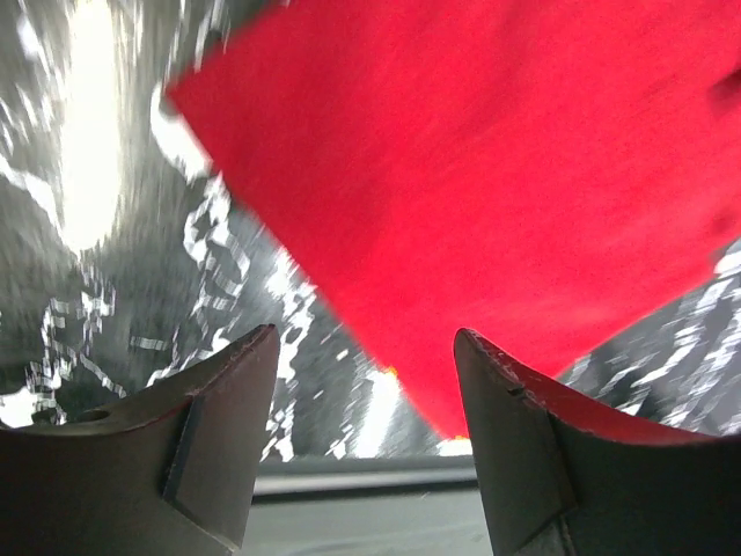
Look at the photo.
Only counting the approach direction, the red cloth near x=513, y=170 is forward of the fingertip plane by 8.4 cm.
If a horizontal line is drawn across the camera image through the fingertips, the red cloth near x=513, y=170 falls above it.
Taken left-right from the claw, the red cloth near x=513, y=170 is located 6.3 cm right.
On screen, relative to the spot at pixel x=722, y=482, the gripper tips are higher.
